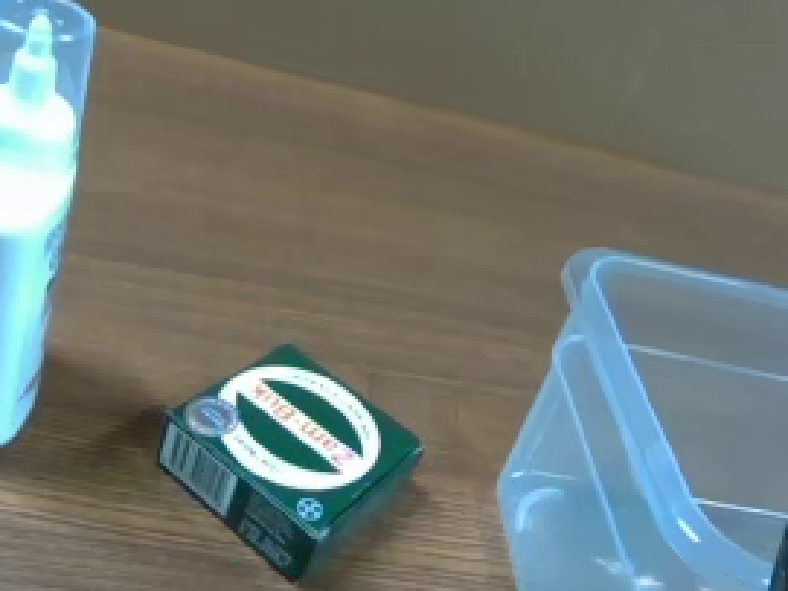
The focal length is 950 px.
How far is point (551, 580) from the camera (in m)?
0.296
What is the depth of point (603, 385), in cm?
26.6
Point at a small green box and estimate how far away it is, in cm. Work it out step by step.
Location: (286, 455)
Edge pixels: (214, 387), (367, 521)
Size in the image = √((367 − 214)² + (521 − 387)²) = 203 px
Physical size ≈ 6.6 cm
Depth = focal length × physical size / size in the image = 950 × 6.6 / 203 = 30.9 cm
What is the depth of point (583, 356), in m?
0.296
